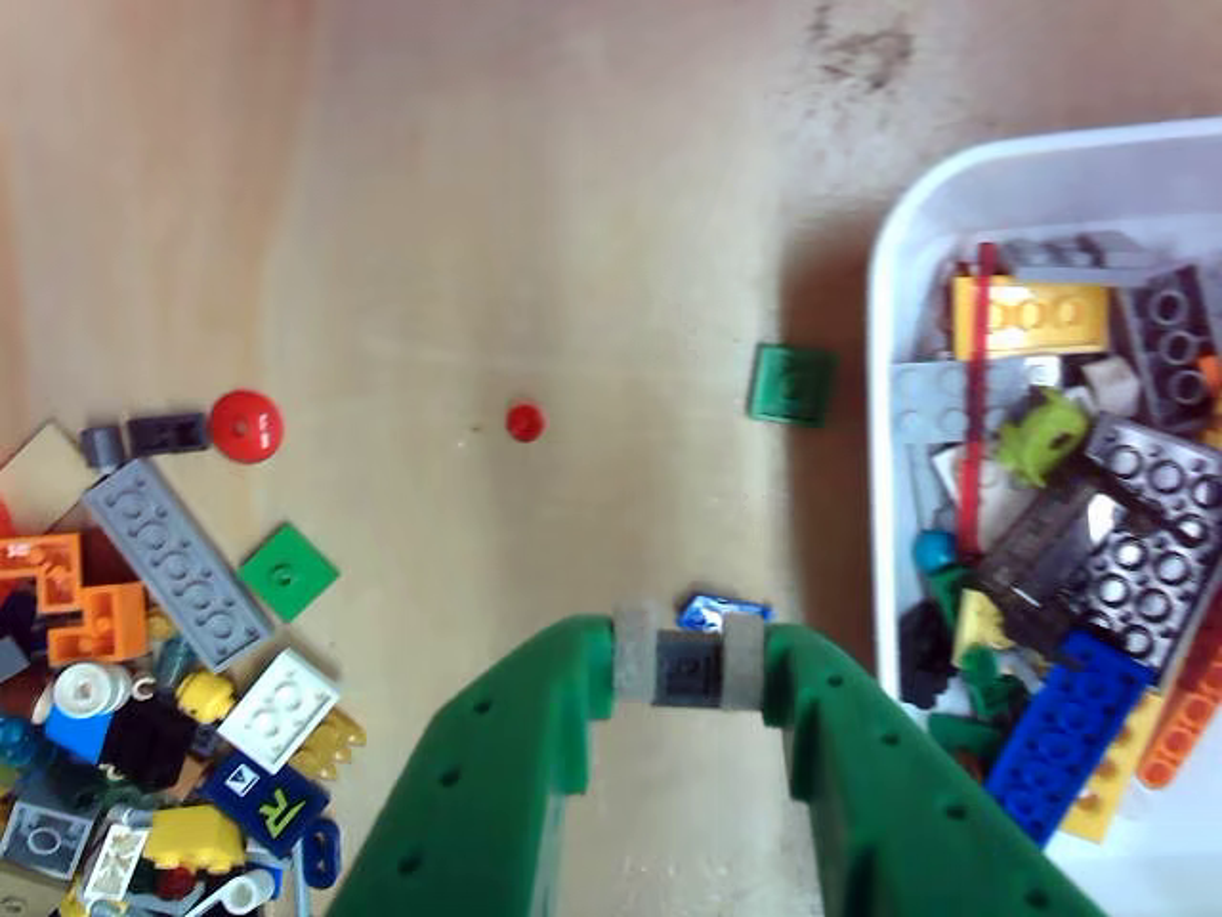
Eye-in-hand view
| the red stud camera distance | 16.0 centimeters |
| breadth of the green square plate | 1.8 centimeters |
| farther from viewpoint the small dark grey Lego vs the green square plate | the green square plate |
